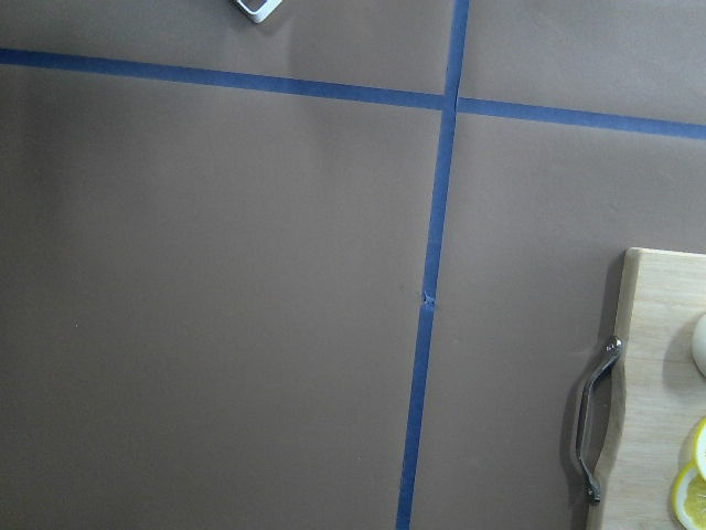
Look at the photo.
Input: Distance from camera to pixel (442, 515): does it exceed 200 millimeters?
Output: Yes.
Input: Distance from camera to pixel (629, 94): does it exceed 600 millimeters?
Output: No.
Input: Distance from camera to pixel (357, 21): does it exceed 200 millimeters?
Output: Yes.
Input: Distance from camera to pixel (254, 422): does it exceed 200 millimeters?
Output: Yes.
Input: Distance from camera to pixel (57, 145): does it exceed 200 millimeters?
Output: Yes.
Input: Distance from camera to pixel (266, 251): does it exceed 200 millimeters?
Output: Yes.
